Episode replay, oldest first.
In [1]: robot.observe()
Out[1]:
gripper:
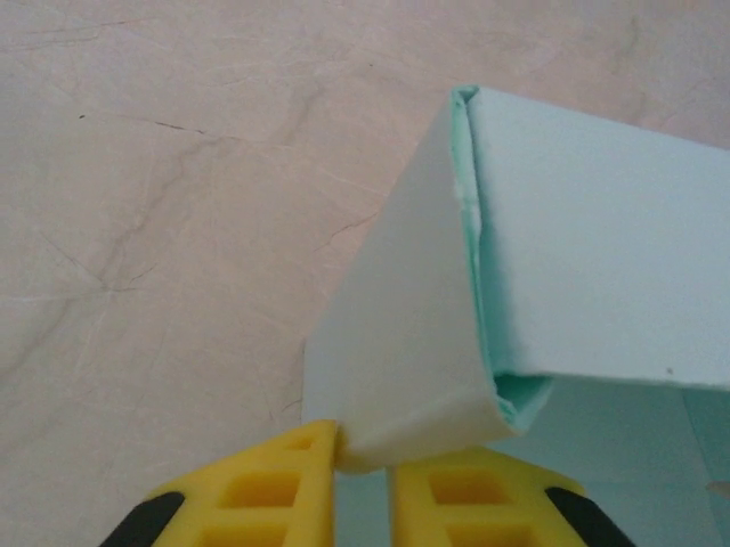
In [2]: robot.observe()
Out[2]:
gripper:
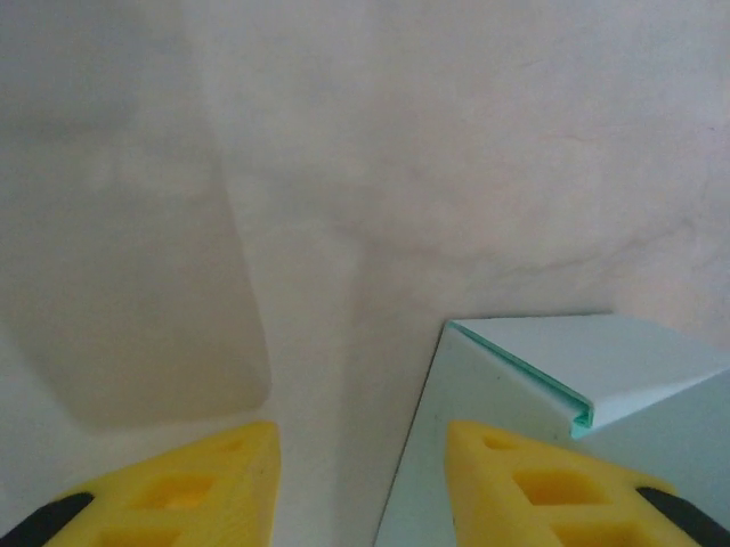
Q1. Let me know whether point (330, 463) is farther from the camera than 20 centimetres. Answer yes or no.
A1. no

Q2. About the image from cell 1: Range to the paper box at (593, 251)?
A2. Roughly 5.7 centimetres.

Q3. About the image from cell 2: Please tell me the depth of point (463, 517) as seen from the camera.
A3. 8.0 centimetres or so.

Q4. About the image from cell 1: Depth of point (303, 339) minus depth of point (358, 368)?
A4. Roughly 5.9 centimetres.

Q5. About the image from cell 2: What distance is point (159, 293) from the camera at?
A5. I'd estimate 7.3 centimetres.

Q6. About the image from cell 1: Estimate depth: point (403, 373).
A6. Roughly 6.5 centimetres.

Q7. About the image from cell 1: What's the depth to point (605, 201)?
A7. The depth is 6.2 centimetres.

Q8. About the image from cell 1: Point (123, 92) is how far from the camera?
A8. 16.8 centimetres from the camera.

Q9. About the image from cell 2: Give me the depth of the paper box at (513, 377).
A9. About 9.8 centimetres from the camera.

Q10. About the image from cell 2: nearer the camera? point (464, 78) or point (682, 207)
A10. Point (464, 78) is the nearer one.

